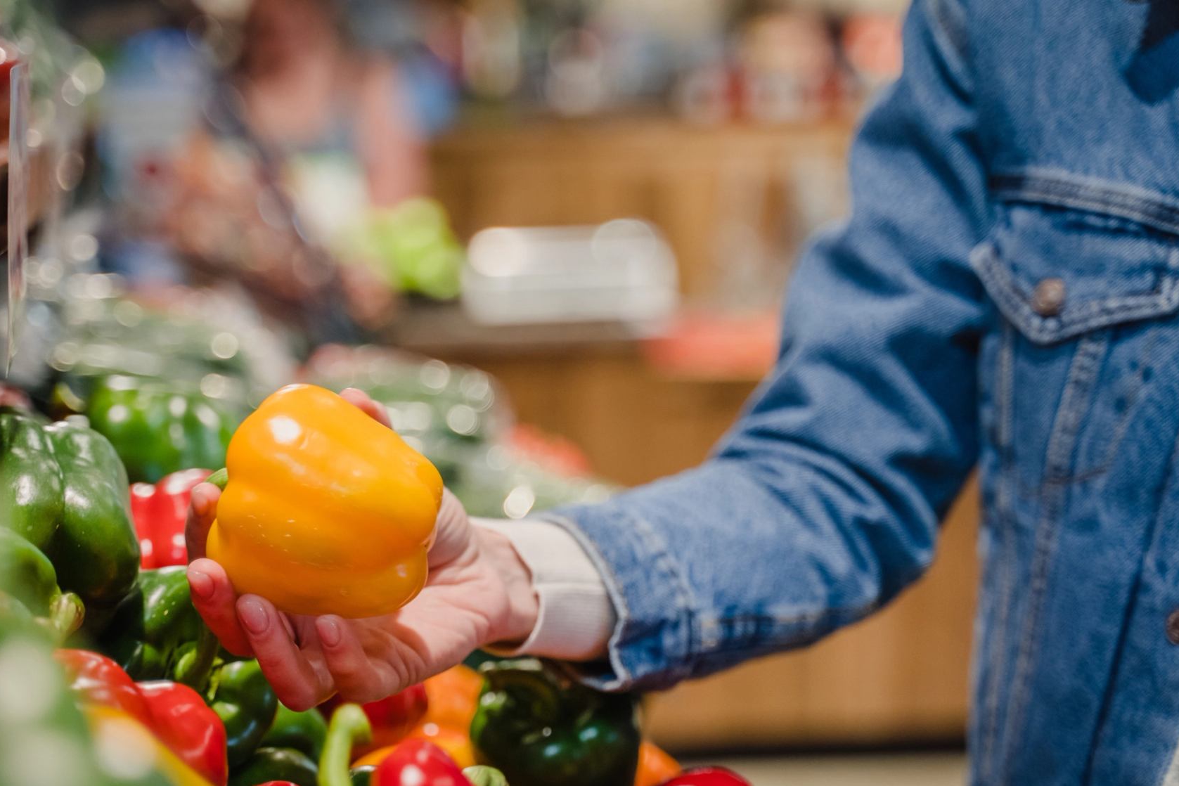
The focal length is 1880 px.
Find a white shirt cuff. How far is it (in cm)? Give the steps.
Location: (558, 593)
Edges: (527, 519), (587, 660)
Apparent size = √((587 - 527)² + (660 - 519)²) = 153 px
Physical size ≈ 6.9 cm
Distance from the camera = focal length · physical size / apparent size = 1880 · 6.9 / 153 = 84.8 cm
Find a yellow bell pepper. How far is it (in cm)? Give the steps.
Location: (323, 509)
Edges: (245, 420), (407, 600)
Apparent size = √((407 - 245)² + (600 - 420)²) = 242 px
Physical size ≈ 9.5 cm
Distance from the camera = focal length · physical size / apparent size = 1880 · 9.5 / 242 = 73.8 cm
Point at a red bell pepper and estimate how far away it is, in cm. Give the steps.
Location: (153, 710)
Edges: (55, 650), (225, 754)
Apparent size = √((225 - 55)² + (754 - 650)²) = 199 px
Physical size ≈ 7.3 cm
Distance from the camera = focal length · physical size / apparent size = 1880 · 7.3 / 199 = 69.0 cm
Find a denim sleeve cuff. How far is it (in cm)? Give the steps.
Location: (637, 600)
Edges: (603, 503), (666, 685)
Apparent size = √((666 - 603)² + (685 - 503)²) = 193 px
Physical size ≈ 8.9 cm
Distance from the camera = focal length · physical size / apparent size = 1880 · 8.9 / 193 = 86.7 cm
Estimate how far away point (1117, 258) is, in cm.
87.1
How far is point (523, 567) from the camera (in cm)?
84.1
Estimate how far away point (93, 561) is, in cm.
75.7
